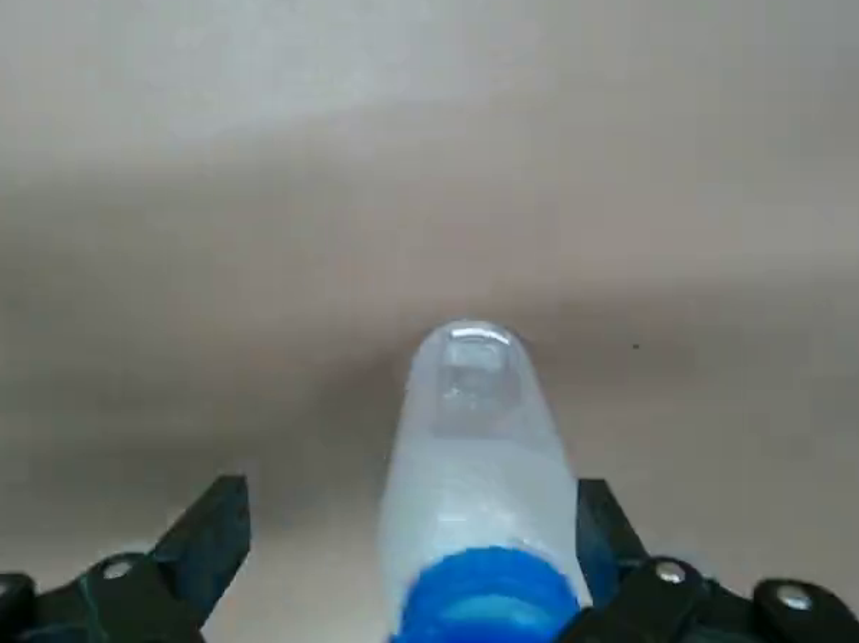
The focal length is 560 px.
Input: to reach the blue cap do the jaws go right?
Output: Yes.
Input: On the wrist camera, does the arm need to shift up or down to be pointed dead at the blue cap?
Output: Down.
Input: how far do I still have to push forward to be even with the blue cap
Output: 1 inch.
